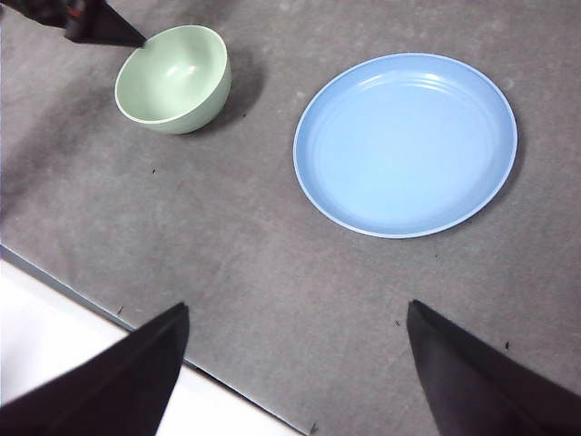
I need to know which is nearer the camera, the spot at (402, 385) or the spot at (362, 48). the spot at (402, 385)
Tell me how far into the scene the spot at (101, 325) sits, measured from the camera. No need to be exact. Don't use digits. forty-one centimetres
For this image, determine the depth of the spot at (385, 381). No need to be exact. Don't use digits. thirty-two centimetres
